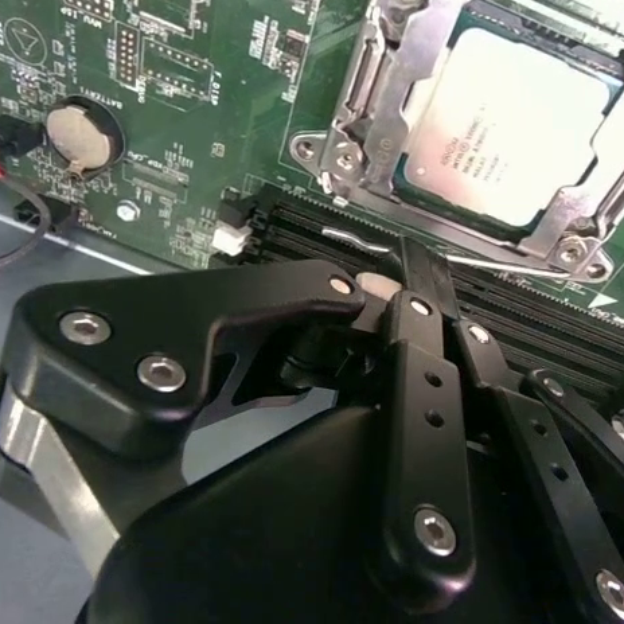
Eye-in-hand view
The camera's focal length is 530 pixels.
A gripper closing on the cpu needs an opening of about 0.045 metres.
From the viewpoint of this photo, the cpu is 0.133 metres away.
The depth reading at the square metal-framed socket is 0.146 metres.
